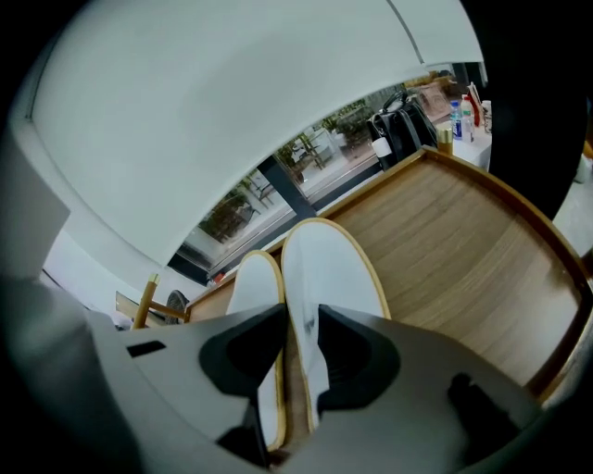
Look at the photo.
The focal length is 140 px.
From the lens, the point at (x=188, y=293) is about 0.772 meters away.
Between the point at (x=418, y=228) and the point at (x=221, y=217), the one more in the foreground is the point at (x=418, y=228).
In terms of distance to the camera, between the point at (x=209, y=141) and the point at (x=295, y=293) the larger belongs to the point at (x=209, y=141).
Relative to the camera, the point at (x=334, y=156) sits at a depth of 0.791 meters.
The depth of the point at (x=208, y=258) is 1.032 meters.
The actual distance between the point at (x=188, y=293) and the point at (x=209, y=141) is close to 0.930 meters.
Straight-line distance, the point at (x=295, y=293) to the point at (x=334, y=156): 0.885 meters.
